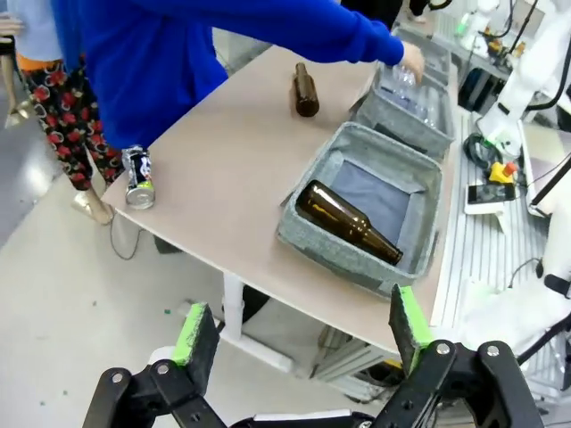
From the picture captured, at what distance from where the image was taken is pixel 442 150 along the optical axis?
0.64 metres

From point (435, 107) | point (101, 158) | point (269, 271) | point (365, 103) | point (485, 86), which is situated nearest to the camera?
point (269, 271)

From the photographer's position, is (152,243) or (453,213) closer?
(453,213)

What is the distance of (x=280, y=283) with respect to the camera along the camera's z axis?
1.578 ft

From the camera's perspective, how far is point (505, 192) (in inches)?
30.19

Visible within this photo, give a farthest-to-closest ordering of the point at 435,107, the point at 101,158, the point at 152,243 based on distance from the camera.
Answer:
the point at 152,243, the point at 101,158, the point at 435,107

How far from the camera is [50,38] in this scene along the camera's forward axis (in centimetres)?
63.1

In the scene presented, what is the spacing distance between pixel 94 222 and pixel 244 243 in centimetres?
126.3

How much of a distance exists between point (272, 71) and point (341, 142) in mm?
328

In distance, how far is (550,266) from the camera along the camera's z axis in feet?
1.41

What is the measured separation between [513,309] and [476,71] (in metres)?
2.36

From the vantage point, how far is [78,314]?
3.792 feet

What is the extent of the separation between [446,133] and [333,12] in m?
0.41

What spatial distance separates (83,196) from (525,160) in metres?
2.01

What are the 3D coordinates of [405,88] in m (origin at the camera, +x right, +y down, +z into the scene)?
(0.337, -0.367, 0.818)

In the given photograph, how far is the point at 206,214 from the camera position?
0.53 meters

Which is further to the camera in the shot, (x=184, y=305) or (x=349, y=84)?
(x=184, y=305)

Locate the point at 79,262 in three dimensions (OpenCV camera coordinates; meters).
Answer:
(-0.956, 0.203, 1.282)

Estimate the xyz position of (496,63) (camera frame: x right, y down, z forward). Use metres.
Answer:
(1.444, -1.064, 1.701)

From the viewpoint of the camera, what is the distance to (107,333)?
1142 mm

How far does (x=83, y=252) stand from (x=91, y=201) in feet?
0.80

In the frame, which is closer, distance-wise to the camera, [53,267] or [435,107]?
[435,107]

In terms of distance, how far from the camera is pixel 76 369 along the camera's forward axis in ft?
3.37
